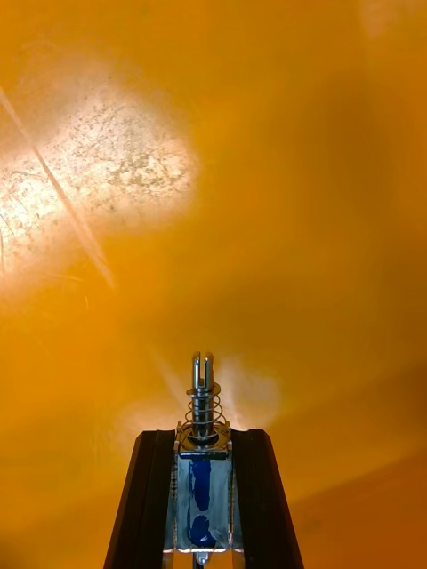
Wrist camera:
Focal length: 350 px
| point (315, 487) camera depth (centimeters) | 18.3 |
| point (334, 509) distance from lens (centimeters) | 17.7 |
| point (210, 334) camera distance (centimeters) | 15.3 |
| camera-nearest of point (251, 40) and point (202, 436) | point (202, 436) |
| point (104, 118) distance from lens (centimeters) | 12.5 |
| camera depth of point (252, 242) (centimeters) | 14.1 |
